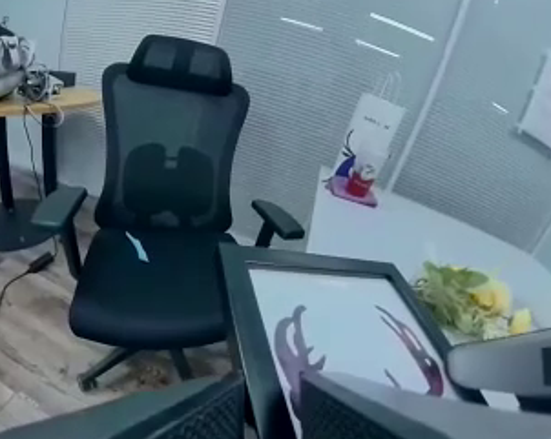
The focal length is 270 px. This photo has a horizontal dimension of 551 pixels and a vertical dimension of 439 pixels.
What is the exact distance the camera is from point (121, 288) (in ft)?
2.005

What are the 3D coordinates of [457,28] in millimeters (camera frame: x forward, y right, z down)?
(1018, 847, -906)

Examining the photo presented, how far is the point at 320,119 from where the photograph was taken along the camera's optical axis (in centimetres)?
133.9

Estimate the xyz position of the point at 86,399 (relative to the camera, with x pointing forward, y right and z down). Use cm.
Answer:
(68.7, -61.9, 58.7)

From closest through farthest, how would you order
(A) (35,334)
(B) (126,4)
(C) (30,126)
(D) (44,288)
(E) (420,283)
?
(E) (420,283), (A) (35,334), (D) (44,288), (B) (126,4), (C) (30,126)

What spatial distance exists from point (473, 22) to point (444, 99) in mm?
410

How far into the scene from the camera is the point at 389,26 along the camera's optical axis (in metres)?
1.090

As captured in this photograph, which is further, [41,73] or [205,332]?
[41,73]

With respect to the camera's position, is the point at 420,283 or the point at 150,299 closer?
the point at 420,283

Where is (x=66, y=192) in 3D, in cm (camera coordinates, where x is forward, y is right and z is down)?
(59.7, -52.8, -7.5)

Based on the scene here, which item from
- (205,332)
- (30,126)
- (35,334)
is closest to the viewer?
(205,332)

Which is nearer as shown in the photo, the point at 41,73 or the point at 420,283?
the point at 420,283

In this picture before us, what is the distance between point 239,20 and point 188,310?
52.60 inches

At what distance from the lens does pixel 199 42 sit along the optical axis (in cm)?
85.3

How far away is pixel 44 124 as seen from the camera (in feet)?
3.683

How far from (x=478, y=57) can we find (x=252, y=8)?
1.113 m

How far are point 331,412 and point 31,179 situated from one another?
2.565 metres

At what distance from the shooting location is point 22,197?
1.508 meters

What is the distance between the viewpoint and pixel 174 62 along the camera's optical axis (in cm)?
82.0

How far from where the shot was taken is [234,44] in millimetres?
1251

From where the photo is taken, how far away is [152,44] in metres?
0.773

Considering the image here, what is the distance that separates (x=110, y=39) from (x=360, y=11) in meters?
1.374

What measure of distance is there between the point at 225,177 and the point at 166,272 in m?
0.428
